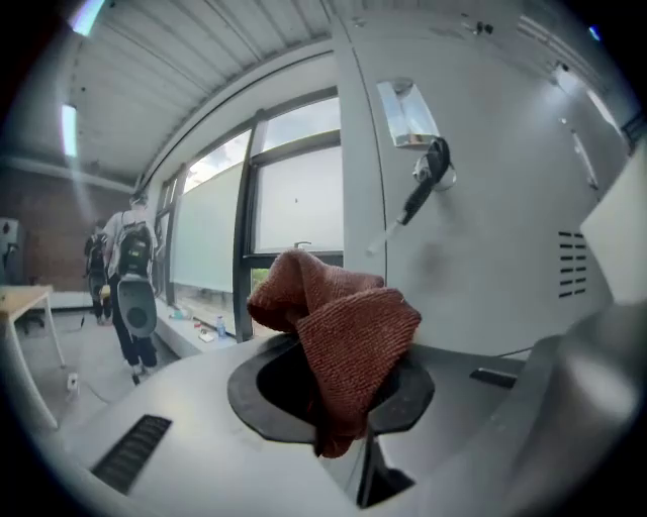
Point (309, 143) sits 37.9 inches from the camera.
The camera sees the cloth @ (350, 333) at a depth of 2.7 inches.
The range from the camera to point (257, 259) is 42.1 inches.
From the camera's viewpoint, the farther of point (315, 210) and point (243, 159) is point (243, 159).
Seen from the camera, point (280, 197) lies at a depth of 41.1 inches.
Along the camera's viewing axis, point (275, 251) is 40.8 inches out.
